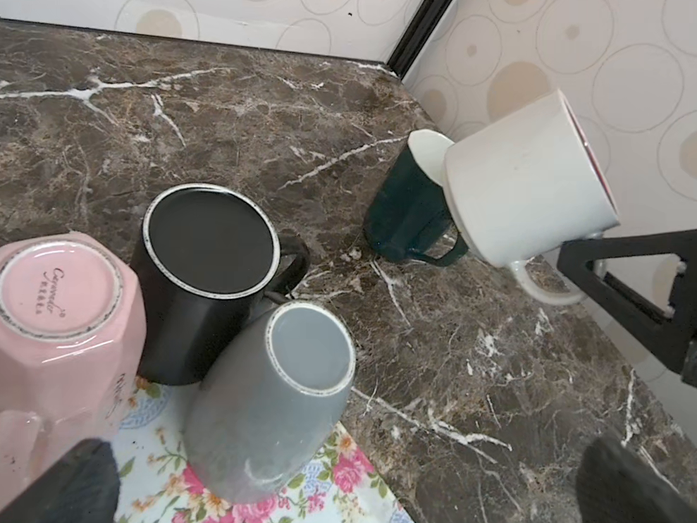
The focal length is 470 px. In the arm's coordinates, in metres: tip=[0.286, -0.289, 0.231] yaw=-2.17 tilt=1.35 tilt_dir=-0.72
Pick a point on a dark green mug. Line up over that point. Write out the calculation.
Dark green mug: pixel (406, 206)
Spot straight below the gripper: below the picture
Offset right in the picture ≈ 0.140 m
Offset up in the picture ≈ 0.282 m
Picture right, in the arm's axes = (cos(yaw), sin(yaw)) = (cos(-2.17), sin(-2.17)) = (-0.564, -0.826)
Picture up, in the arm's axes = (-sin(yaw), cos(yaw)) = (0.826, -0.564)
Move = offset right × picture right + offset up × picture up = 0.140 × (-0.564, -0.826) + 0.282 × (0.826, -0.564) = (0.154, -0.275) m
Target = tip + move = (0.286, -0.289) + (0.154, -0.275) = (0.440, -0.564) m
Length of the move = √(0.154² + (-0.275)²) = 0.315 m
Lined up to begin with (within 0.02 m)? 0.315 ≥ 0.02, so no
